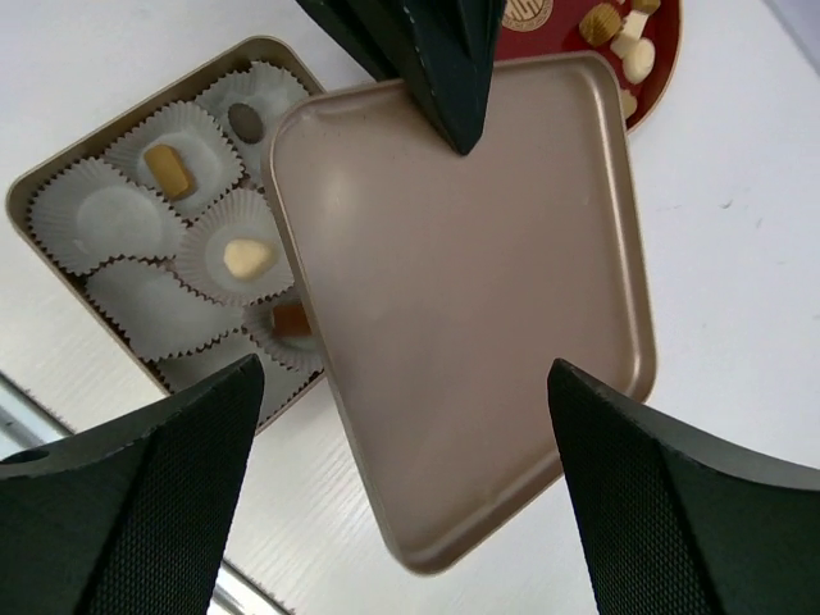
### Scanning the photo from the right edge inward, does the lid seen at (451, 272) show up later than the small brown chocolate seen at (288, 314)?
no

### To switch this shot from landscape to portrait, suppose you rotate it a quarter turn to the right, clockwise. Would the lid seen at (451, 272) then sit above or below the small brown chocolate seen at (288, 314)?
below

